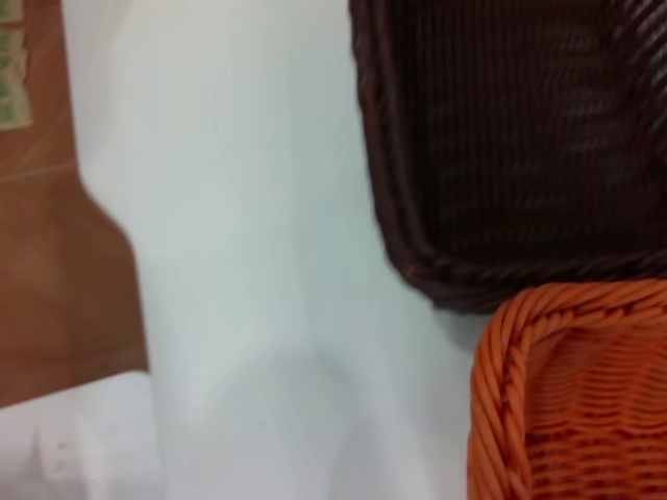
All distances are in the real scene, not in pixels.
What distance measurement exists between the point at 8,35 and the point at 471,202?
4.291 feet

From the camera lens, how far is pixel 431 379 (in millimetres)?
315

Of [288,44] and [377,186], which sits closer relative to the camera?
[377,186]

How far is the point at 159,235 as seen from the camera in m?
0.344

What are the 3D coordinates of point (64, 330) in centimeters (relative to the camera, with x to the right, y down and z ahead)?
(-47.6, 13.6, 109.6)

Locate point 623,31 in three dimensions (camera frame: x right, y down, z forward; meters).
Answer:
(0.163, -0.126, 0.366)

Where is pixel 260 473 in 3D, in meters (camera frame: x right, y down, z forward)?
(-0.038, 0.106, 0.302)

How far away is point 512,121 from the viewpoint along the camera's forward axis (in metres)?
0.352

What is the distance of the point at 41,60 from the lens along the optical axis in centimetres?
129.1

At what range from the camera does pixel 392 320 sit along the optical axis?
0.326 metres

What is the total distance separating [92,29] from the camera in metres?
0.391

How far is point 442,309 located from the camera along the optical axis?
32.6 centimetres

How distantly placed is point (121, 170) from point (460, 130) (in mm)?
191

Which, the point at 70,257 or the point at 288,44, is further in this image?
the point at 70,257

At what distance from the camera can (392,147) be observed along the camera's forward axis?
249 millimetres

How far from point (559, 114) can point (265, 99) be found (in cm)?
16.7

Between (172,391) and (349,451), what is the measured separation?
0.304 feet

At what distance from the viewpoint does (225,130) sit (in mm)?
366

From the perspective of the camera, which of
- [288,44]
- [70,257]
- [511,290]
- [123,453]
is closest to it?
[511,290]

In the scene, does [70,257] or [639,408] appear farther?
[70,257]

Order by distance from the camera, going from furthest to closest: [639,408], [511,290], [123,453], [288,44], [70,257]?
[70,257] → [123,453] → [288,44] → [639,408] → [511,290]

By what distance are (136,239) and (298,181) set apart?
0.094m

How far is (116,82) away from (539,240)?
25.9cm
